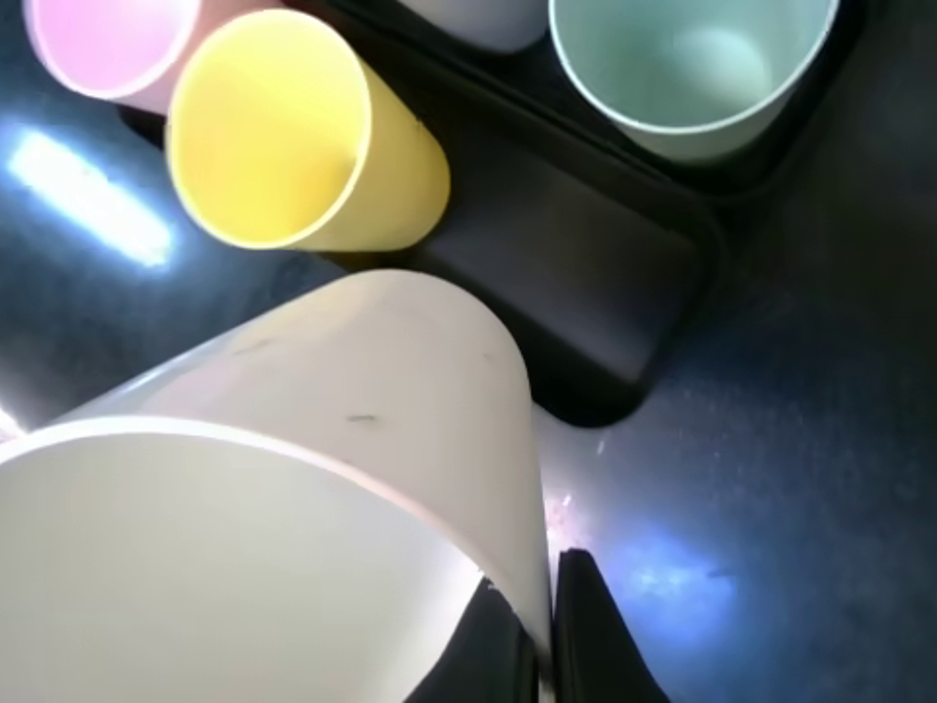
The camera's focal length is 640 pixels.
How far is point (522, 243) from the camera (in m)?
0.268
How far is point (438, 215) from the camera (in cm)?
27.1
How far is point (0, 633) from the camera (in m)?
0.082
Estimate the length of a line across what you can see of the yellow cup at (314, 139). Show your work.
Real size ≈ 7.1 cm
Edges: (215, 234), (377, 79)
Size in pixels = sqrt((377 - 215)^2 + (234 - 79)^2) = 224 px
